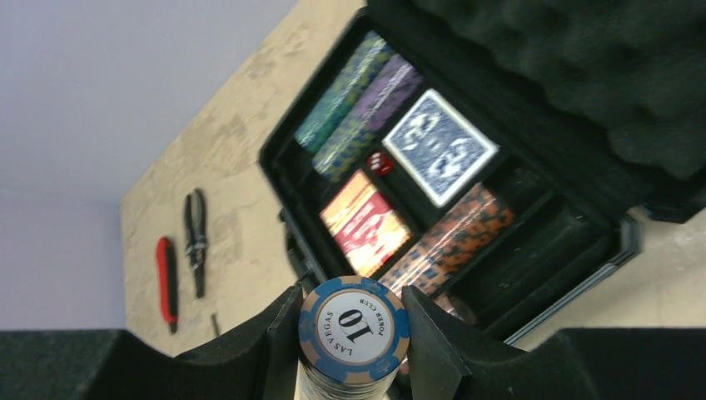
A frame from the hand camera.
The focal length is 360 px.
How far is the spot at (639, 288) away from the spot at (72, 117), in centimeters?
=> 75.8 centimeters
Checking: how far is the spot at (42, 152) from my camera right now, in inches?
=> 24.5 inches
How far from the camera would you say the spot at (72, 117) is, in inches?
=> 22.6 inches
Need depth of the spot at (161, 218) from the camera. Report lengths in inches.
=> 26.4 inches
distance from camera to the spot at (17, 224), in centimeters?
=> 66.6 centimeters
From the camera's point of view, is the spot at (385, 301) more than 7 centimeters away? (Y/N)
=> Y
